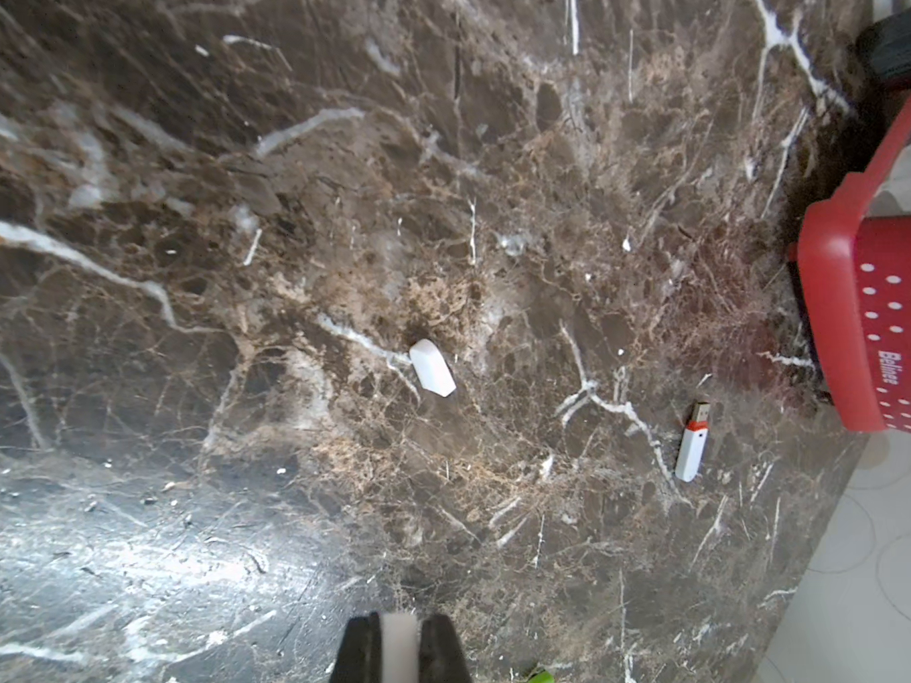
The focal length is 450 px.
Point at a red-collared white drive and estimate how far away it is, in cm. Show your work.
Pixel: (694, 434)
Endpoints: (684, 480), (703, 402)
Apparent size = sqrt((703 - 684)^2 + (480 - 402)^2) = 80 px
Actual size ≈ 5.4 cm
Distance = focal length * actual size / apparent size = 450 * 5.4 / 80 = 30.4 cm
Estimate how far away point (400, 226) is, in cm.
17.8
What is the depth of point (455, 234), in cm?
19.1
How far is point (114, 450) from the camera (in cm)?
14.9
